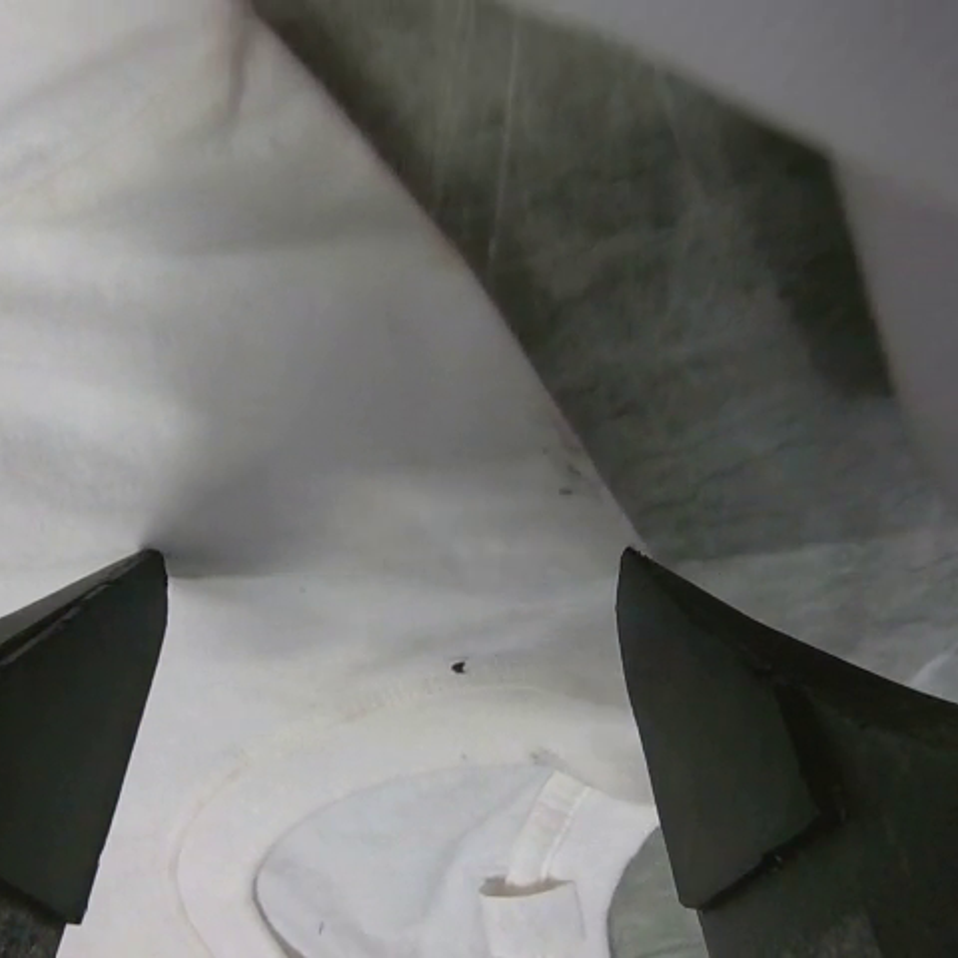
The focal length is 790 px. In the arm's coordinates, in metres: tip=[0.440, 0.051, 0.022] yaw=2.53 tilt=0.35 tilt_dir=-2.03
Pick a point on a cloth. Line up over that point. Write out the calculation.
Cloth: pixel (104, 300)
Going straight down, the gripper lands at: (390, 555)
Gap right in the picture ≈ -0.047 m
Gap up in the picture ≈ 0.051 m
Picture right, in the arm's axes = (cos(yaw), sin(yaw)) = (cos(2.53), sin(2.53)) = (-0.819, 0.574)
Picture up, in the arm's axes = (-sin(yaw), cos(yaw)) = (-0.574, -0.819)
Move = gap right × picture right + gap up × picture up = -0.047 × (-0.819, 0.574) + 0.051 × (-0.574, -0.819) = (0.009, -0.069) m
Goal = tip + move = (0.440, 0.051) + (0.009, -0.069) = (0.449, -0.018) m
Length of the move = √(0.009² + (-0.069)²) = 0.070 m
Lined up already (within 0.02 m)? 0.070 ≥ 0.02, so no
